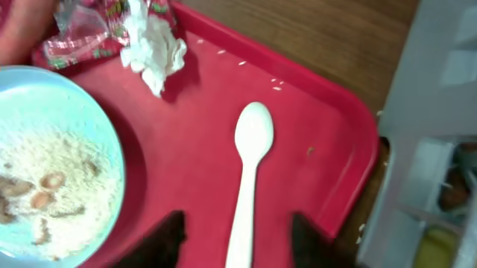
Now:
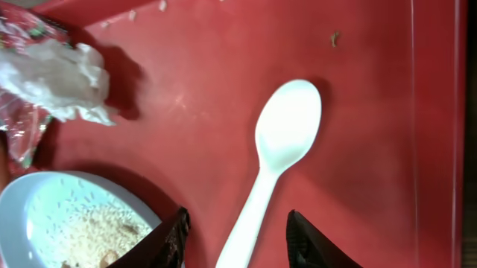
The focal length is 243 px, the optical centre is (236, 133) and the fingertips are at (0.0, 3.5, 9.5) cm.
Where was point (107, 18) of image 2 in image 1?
[204, 39]
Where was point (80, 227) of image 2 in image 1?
[47, 139]
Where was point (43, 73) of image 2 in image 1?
[152, 38]
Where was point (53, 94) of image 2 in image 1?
[152, 56]
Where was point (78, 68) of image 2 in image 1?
[172, 52]
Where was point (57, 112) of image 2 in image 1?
[132, 62]
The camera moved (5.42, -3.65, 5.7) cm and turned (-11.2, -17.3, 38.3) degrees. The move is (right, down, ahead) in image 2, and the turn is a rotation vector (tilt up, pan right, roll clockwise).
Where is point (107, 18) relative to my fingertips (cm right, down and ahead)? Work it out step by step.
Same point in image 1: (204, 39)
Lens distortion: small
Corrected for the turn = (204, 39) rotated by (11.2, 17.3, -38.3) degrees = (202, 7)
Parallax in x = 202 − 107 = 95 px
Pixels from centre = 202 − 236 = -34 px
Depth = (focal length × move right − pixels from centre × move ahead) / parallax = (243 × 5.42 − (-34) × 5.7) / 95 = (1317.06 − (-193.8)) / 95 = 1510.86 / 95 = 15.9 cm
Right of the camera = (x − centre x) × depth / focal length = (107 − 236) × 15.9 / 243 = -8.4 cm
Down from the camera = (y − centre y) × depth / focal length = (18 − 133) × 15.9 / 243 = -7.5 cm
From the fingertips = (right, down, depth) − fingertips = (-8.4, -7.5, 15.9) − (0.0, 3.5, 9.5) = (-8.4, -11.0, 6.4) cm
Would closing now pinch that exact spot? no
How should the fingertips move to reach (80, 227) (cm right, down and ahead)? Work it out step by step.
Same point in image 1: (47, 139)
Lens distortion: small
Corrected for the turn = (47, 139) rotated by (11.2, 17.3, -38.3) degrees = (165, 172)
Parallax in x = 165 − 80 = 85 px
Pixels from centre = 165 − 236 = -71 px
Depth = (focal length × move right − pixels from centre × move ahead) / parallax = (243 × 5.42 − (-71) × 5.7) / 85 = (1317.06 − (-404.7)) / 85 = 1721.76 / 85 = 20.3 cm
Right of the camera ≈ -13.3 cm
Down from the camera ≈ 8.0 cm
From the fingertips = (right, down, depth) − fingertips = (-13.3, 8.0, 20.3) − (0.0, 3.5, 9.5) = (-13.3, 4.5, 10.8) cm
Would closing now pinch that exact spot? no
